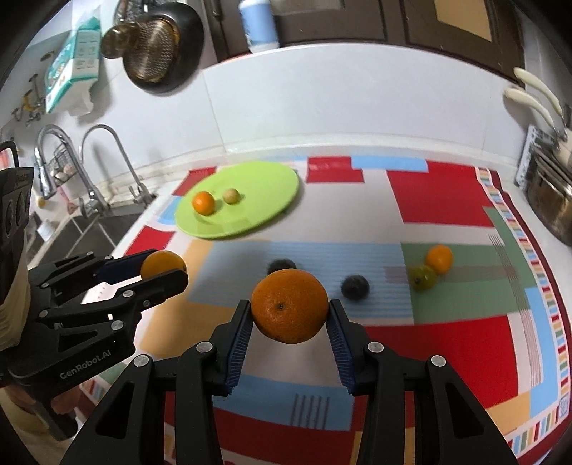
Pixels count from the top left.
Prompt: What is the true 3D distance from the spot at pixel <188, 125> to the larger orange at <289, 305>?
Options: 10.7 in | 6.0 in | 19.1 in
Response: 19.1 in

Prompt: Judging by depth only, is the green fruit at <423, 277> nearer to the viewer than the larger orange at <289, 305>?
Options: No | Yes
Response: No

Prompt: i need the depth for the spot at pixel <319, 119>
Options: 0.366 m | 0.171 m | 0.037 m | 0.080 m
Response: 0.366 m

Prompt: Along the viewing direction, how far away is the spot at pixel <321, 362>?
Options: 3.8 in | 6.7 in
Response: 6.7 in

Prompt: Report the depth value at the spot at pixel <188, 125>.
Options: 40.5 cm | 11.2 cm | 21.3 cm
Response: 40.5 cm

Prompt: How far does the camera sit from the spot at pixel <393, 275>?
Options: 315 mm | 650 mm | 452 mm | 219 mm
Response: 219 mm

